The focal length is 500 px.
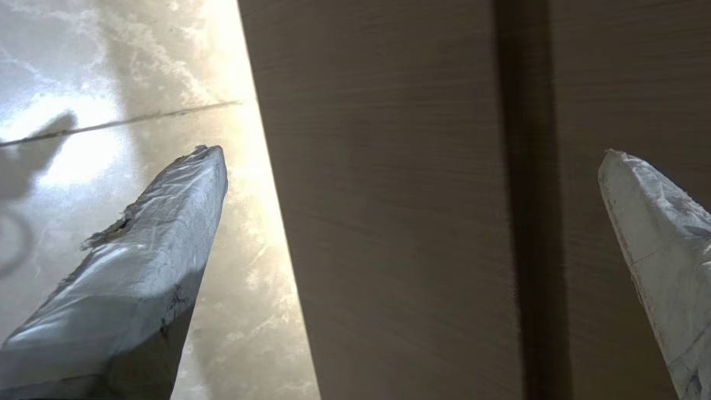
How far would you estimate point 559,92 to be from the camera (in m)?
0.202

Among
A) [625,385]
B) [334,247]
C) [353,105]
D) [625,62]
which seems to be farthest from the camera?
[334,247]

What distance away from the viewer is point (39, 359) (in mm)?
67

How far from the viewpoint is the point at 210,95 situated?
2.069 ft

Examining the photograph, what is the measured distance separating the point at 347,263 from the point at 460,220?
14.1 cm

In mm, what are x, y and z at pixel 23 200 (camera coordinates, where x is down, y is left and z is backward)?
(1, 342, -529)

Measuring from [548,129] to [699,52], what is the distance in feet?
0.212

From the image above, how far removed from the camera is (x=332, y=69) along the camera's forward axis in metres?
0.334

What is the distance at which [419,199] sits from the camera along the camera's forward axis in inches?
11.78

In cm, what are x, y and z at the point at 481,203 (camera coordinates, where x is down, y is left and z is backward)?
(0.2, -6.6, -25.8)

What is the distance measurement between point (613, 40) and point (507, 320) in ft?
0.506

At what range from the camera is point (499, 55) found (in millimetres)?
221

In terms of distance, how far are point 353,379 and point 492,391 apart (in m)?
0.180

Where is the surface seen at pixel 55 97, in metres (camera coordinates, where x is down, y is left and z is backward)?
(-0.108, 0.314, -0.537)

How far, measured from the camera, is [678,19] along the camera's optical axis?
157 mm

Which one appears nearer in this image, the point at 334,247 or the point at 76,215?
the point at 334,247

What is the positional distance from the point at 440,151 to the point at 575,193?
3.22 inches

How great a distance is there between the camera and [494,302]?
0.273m

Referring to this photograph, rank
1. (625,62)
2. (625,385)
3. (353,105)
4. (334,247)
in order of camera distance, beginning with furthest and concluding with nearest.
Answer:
(334,247)
(353,105)
(625,385)
(625,62)

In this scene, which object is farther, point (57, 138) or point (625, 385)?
point (57, 138)

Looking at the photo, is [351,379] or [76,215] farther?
[76,215]

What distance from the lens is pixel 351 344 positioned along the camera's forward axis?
1.416 feet

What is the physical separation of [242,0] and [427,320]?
29.5 centimetres
